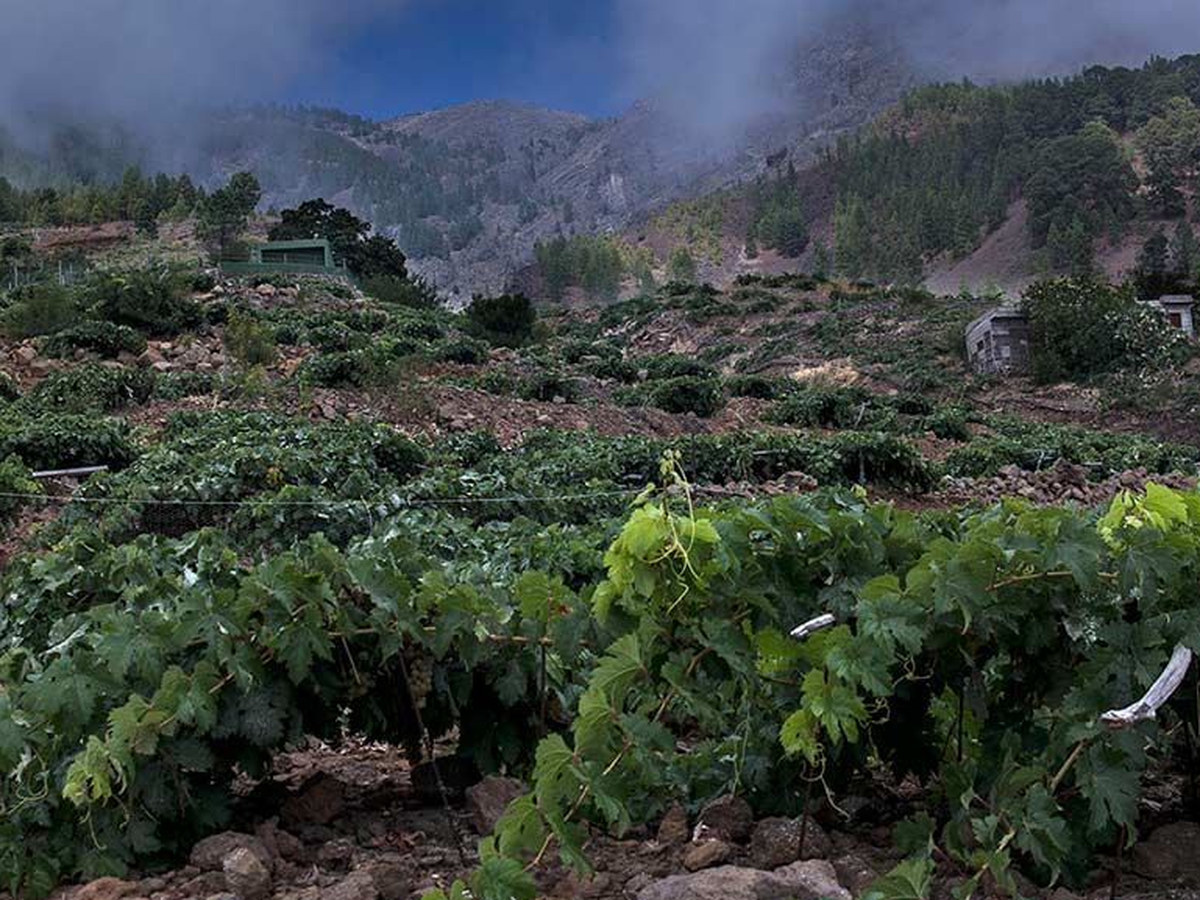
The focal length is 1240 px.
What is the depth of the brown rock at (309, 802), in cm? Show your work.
Opposite edges: (281, 801), (349, 801)
Real size ≈ 21.6 cm
Size in the image = 349 - 281 = 68 px
Distance = focal length · real size / size in the image = 1240 · 21.6 / 68 = 393.9 cm
